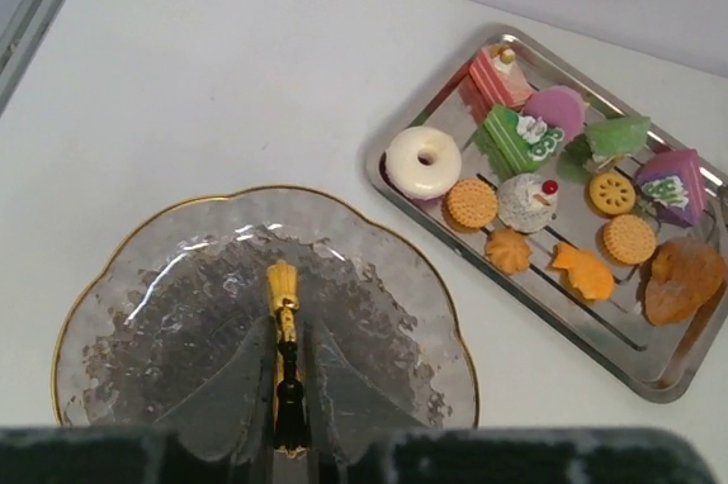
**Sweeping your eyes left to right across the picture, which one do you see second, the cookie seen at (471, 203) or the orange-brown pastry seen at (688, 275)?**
the orange-brown pastry

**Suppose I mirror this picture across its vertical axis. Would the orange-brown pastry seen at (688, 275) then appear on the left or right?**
left

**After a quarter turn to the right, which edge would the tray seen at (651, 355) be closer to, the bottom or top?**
bottom

